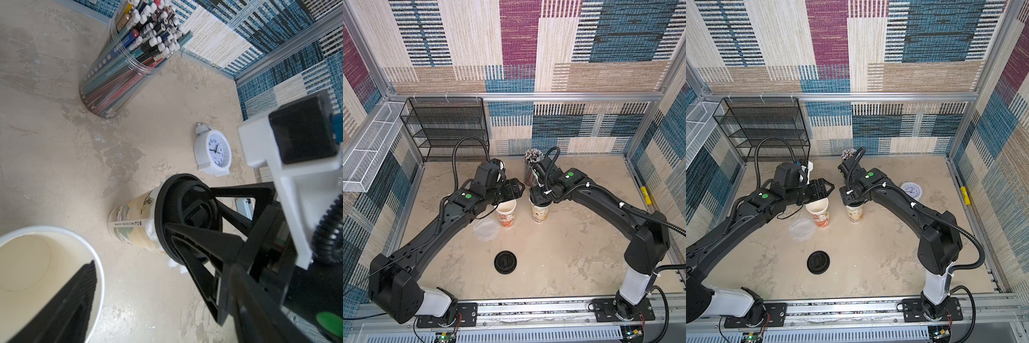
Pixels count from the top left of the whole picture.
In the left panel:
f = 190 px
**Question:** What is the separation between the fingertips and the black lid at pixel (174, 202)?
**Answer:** ~0.102 m

